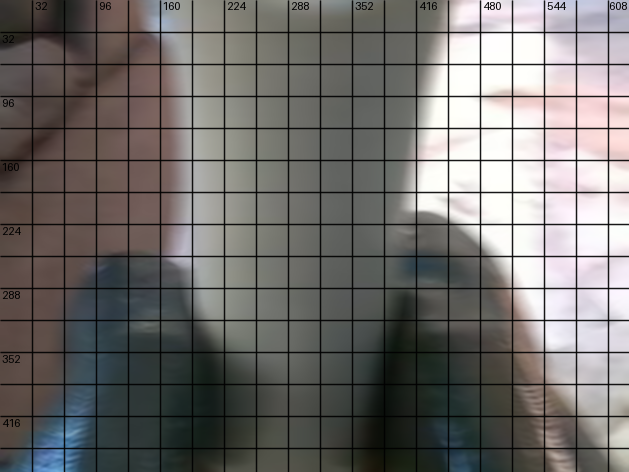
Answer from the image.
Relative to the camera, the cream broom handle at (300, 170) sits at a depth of 3 inches.
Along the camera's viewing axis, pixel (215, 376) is 3 inches out.
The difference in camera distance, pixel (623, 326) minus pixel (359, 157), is 47 inches.
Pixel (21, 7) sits 34 inches from the camera.
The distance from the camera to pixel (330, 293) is 3 inches.
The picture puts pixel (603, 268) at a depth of 54 inches.
